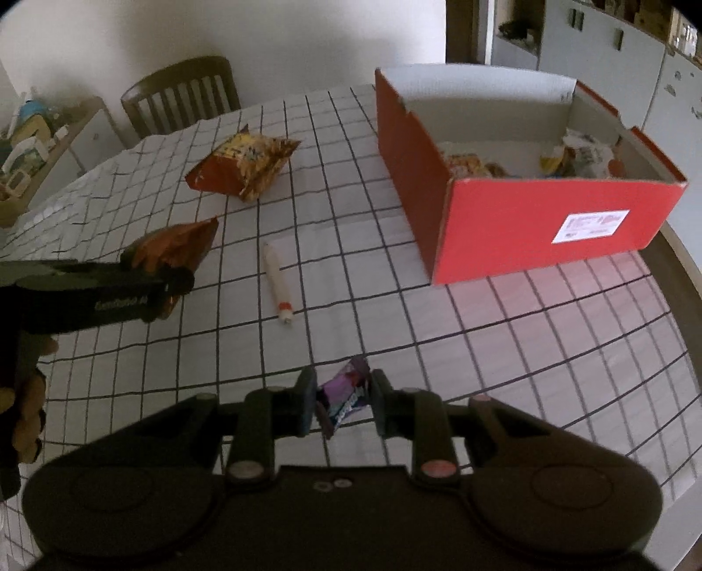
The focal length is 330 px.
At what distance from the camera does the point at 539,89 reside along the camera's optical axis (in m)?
0.295

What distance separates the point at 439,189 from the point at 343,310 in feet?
0.389

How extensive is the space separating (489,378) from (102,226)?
51.0cm

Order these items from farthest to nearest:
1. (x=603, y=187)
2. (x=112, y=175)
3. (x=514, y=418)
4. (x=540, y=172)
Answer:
1. (x=112, y=175)
2. (x=540, y=172)
3. (x=603, y=187)
4. (x=514, y=418)

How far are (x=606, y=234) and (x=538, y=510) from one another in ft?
0.950

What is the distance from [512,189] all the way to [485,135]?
249mm

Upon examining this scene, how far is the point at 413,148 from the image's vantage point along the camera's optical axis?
0.765 ft

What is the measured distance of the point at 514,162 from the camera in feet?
1.113

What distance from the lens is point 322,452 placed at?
203 mm

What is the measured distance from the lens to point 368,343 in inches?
9.55

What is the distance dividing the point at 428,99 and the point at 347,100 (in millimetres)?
193

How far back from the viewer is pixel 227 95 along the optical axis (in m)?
0.857

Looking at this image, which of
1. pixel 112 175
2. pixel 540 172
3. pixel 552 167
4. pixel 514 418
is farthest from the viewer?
pixel 112 175

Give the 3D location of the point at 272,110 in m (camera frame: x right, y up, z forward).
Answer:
(-0.120, 0.314, 0.468)

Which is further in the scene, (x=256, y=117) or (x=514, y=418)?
(x=256, y=117)

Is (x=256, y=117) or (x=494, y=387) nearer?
(x=494, y=387)

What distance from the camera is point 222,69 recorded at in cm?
77.3

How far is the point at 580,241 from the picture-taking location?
8.94 inches

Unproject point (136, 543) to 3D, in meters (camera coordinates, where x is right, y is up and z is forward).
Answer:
(-0.031, -0.036, 0.031)

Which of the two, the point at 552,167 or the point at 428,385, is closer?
the point at 428,385

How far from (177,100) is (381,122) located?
100.5cm

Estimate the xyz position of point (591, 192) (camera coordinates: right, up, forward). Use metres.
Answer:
(0.173, 0.075, 0.171)

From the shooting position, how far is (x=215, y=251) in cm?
31.1
